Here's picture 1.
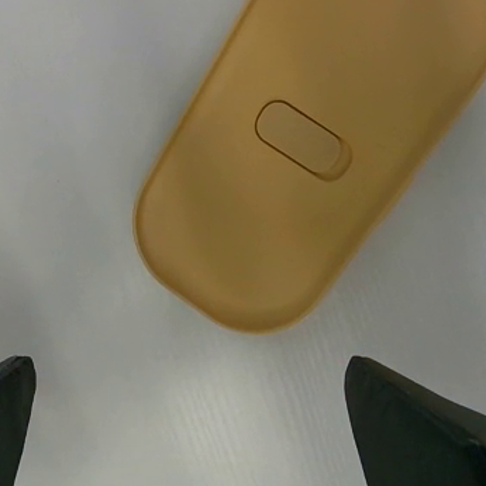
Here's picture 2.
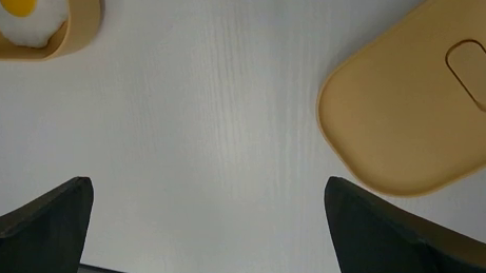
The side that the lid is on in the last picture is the right.
